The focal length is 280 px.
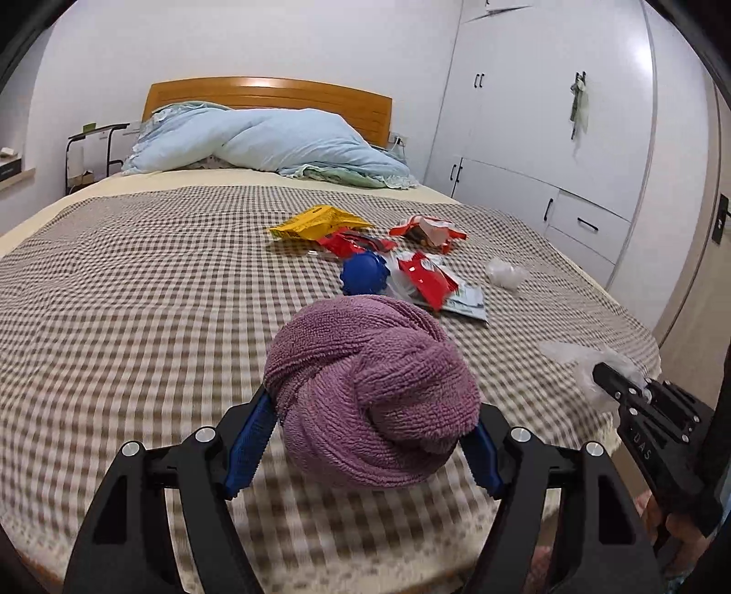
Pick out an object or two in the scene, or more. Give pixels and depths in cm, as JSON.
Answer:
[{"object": "checked cover", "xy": [137, 297], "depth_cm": 20.7}, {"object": "rolled purple towel", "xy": [370, 393], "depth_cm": 7.5}]

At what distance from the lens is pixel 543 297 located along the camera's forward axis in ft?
1.398

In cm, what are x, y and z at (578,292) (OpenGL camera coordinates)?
(49.6, 3.5, -50.4)

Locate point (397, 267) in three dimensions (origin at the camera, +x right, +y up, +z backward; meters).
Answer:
(0.039, 0.043, -0.303)

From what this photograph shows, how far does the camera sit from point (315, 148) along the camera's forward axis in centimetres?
95.0

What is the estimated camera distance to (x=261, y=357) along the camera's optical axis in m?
0.187

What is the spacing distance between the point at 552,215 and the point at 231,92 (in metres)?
2.011

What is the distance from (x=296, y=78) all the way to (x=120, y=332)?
6.646 ft

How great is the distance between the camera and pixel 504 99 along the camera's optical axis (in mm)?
1210

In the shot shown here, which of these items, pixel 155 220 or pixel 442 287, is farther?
pixel 155 220

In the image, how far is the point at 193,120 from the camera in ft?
3.352

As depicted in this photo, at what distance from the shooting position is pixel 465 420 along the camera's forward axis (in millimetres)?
75

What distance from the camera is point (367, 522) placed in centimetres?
10.7

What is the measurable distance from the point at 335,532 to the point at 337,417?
7.8cm

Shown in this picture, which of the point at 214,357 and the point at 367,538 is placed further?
the point at 214,357

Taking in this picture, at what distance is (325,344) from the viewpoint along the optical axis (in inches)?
3.52

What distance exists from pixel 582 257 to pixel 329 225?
1205 millimetres

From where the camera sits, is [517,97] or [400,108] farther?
[400,108]
